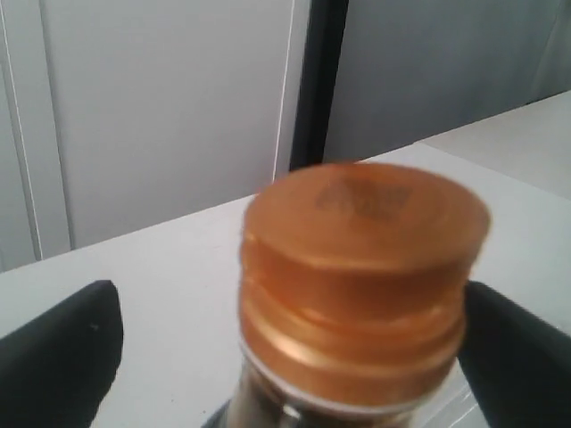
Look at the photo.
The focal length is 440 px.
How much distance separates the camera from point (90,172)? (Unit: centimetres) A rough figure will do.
84
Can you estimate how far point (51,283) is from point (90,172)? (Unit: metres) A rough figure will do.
0.48
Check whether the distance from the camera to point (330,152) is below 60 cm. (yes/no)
No
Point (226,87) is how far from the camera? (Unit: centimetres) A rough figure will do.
95
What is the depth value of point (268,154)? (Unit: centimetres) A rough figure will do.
112
